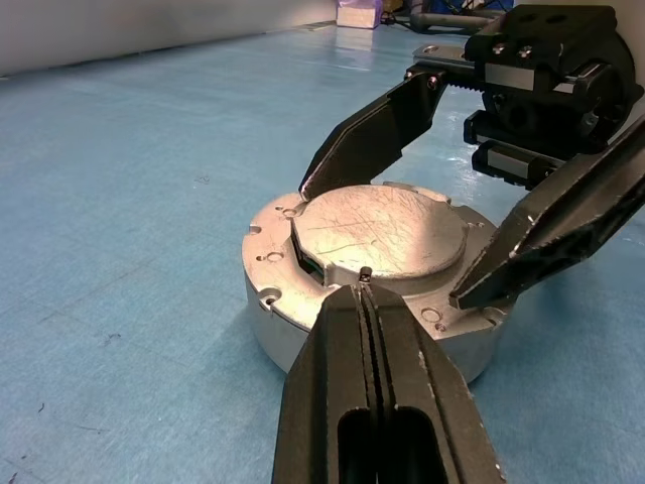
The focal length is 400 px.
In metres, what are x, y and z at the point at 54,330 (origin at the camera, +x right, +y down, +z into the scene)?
(-0.101, 0.030, 0.147)

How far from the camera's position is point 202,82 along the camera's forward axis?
18.07 inches

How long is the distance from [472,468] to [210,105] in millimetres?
397

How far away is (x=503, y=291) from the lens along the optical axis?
0.352 ft

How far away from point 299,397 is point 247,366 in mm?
79

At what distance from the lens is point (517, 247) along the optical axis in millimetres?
100

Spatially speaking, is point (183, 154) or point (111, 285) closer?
point (111, 285)

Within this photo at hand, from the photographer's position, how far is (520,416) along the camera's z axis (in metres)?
0.126

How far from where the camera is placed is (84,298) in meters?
0.161

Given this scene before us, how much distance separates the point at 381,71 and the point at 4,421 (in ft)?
1.832

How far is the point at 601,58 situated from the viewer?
0.119m

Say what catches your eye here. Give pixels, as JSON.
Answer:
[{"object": "short cylindrical motor housing", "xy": [302, 338]}]

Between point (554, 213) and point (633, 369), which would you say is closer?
point (554, 213)

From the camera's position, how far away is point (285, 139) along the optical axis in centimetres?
31.7

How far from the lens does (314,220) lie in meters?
0.129

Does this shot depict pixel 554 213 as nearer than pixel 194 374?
Yes

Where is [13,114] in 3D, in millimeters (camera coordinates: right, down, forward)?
(-273, -122, 342)

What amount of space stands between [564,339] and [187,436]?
14.2cm
